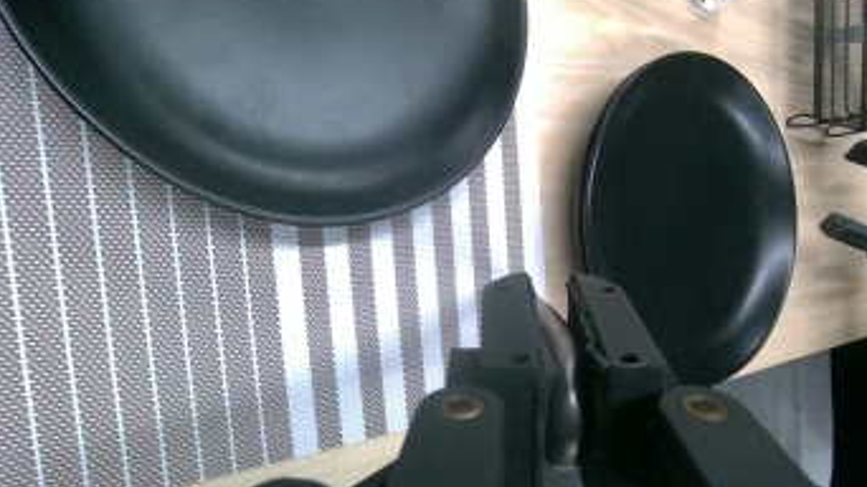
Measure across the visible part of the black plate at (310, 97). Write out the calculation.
Actual size ≈ 17.9 cm
Edges: (72, 102), (513, 102)
Apparent size = 513 - 72 = 441 px
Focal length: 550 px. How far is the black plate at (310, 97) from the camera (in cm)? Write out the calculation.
Distance from the camera = focal length * actual size / apparent size = 550 * 17.9 / 441 = 22.3 cm
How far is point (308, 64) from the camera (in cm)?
24.2
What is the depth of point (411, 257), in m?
0.280
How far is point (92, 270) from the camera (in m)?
0.208
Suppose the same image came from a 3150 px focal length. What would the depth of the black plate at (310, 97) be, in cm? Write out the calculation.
Distance from the camera = focal length * actual size / apparent size = 3150 * 17.9 / 441 = 127.9 cm
